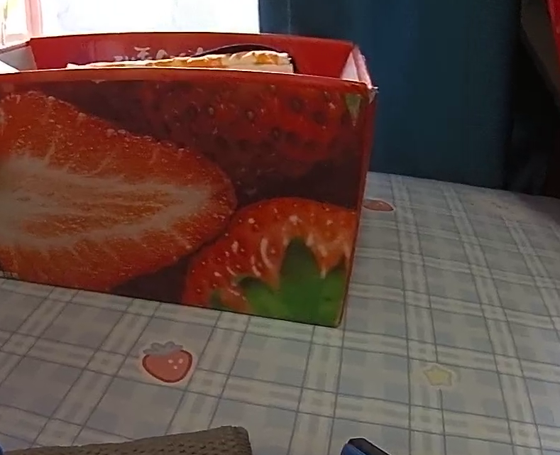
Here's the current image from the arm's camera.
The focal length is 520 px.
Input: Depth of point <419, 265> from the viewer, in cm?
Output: About 35.4 centimetres
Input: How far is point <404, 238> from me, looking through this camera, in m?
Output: About 0.391 metres
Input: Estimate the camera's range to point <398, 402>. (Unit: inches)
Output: About 9.1 inches
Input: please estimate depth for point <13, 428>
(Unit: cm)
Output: About 19.3 centimetres
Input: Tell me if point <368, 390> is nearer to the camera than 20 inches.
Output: Yes
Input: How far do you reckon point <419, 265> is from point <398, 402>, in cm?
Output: About 13.9 centimetres
